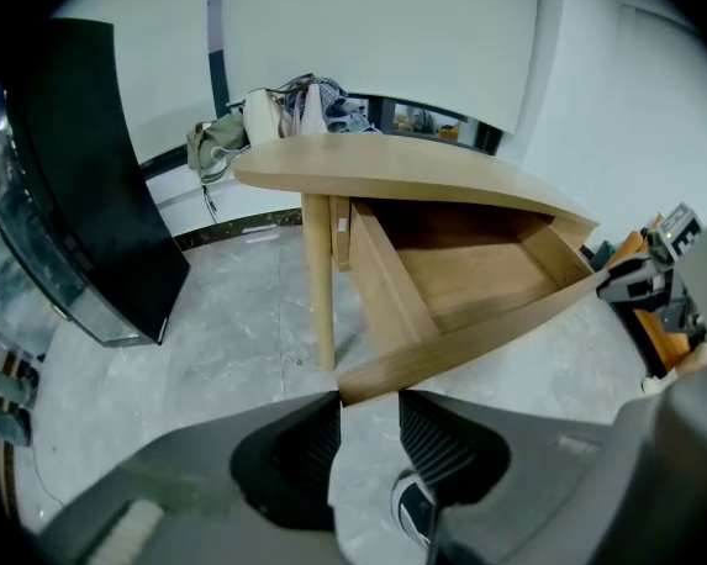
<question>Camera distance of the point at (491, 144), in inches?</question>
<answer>About 39.3 inches.</answer>
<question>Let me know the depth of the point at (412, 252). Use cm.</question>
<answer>About 24.2 centimetres.</answer>
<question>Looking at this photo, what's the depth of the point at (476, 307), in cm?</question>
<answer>About 18.8 centimetres.</answer>
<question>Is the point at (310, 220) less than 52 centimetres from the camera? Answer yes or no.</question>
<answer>Yes.</answer>
